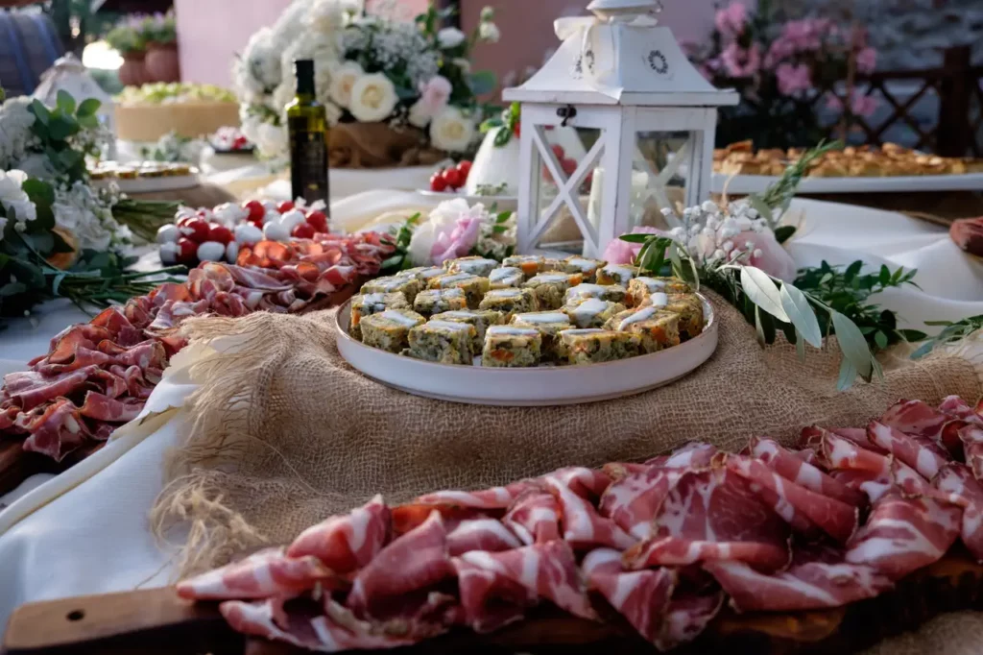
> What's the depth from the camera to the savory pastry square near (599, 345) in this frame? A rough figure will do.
99 cm
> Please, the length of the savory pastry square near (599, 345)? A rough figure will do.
6 cm
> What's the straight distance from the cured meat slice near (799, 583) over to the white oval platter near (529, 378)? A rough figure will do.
26 cm
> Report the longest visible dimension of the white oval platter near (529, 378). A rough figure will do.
28 cm
